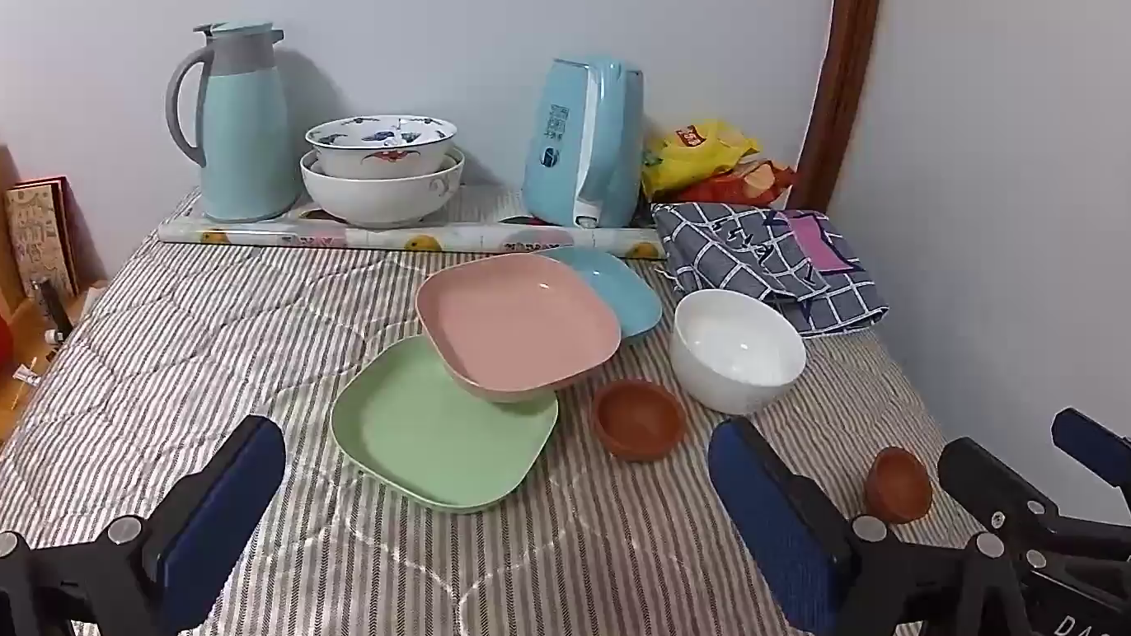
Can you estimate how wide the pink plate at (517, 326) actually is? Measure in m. 0.137
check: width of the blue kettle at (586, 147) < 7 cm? No.
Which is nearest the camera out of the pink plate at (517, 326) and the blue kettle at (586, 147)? pink plate
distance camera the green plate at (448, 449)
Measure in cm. 34.3
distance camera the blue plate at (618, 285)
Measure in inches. 19.8
